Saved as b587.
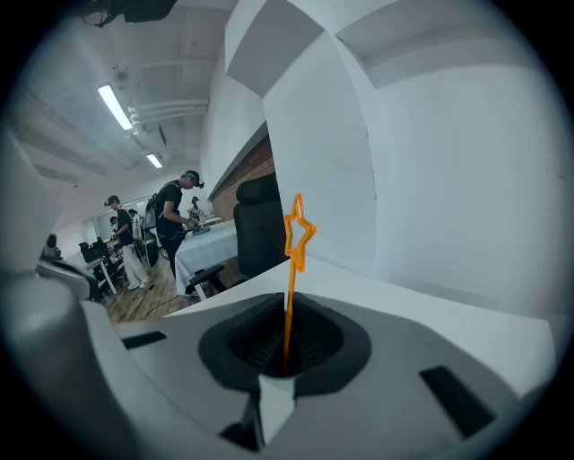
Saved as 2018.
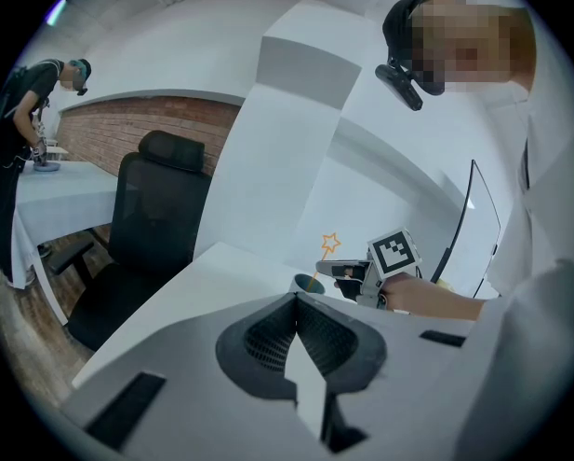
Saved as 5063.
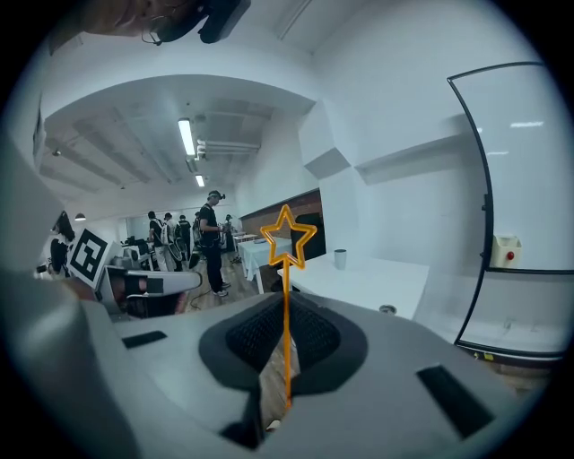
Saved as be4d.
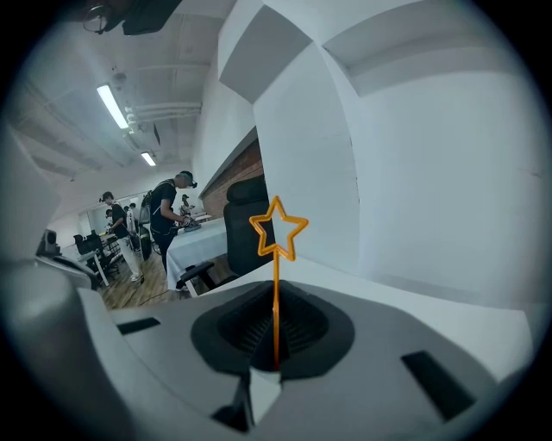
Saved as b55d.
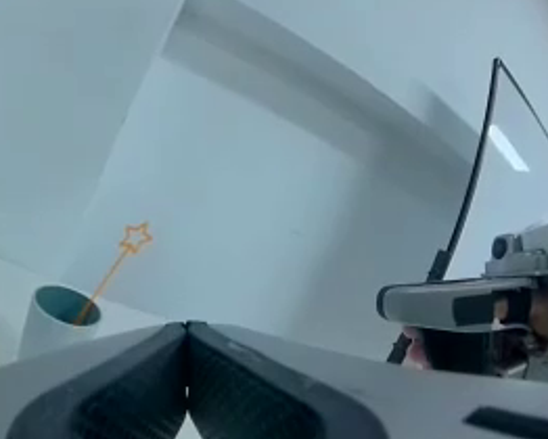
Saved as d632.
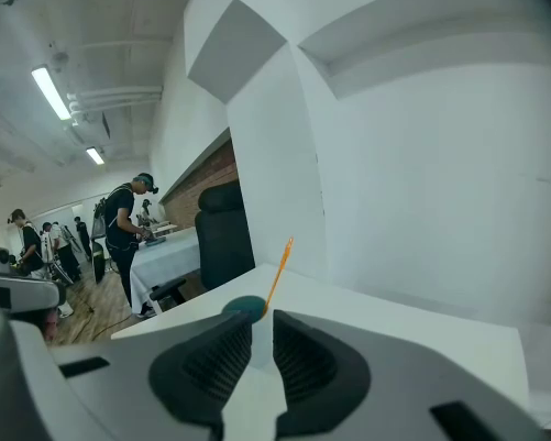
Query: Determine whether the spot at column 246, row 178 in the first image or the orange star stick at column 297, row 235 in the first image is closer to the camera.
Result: The orange star stick at column 297, row 235 in the first image
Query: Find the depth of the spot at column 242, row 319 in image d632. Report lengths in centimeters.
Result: 8.2 cm
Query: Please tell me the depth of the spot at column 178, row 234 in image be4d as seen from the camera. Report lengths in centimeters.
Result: 134.7 cm
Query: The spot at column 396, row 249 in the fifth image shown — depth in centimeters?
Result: 118.6 cm
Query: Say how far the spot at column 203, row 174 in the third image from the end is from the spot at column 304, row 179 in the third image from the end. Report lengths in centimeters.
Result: 245.7 cm
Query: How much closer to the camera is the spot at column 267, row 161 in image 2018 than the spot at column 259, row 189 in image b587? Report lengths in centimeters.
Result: 28.7 cm
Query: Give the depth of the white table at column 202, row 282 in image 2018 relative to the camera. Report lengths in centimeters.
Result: 33.1 cm
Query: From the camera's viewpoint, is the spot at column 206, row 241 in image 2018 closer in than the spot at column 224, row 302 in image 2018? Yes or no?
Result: No
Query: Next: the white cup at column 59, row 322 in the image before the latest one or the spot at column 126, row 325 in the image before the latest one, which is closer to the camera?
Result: The white cup at column 59, row 322 in the image before the latest one
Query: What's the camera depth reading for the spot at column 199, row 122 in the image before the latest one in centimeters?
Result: 77.5 cm
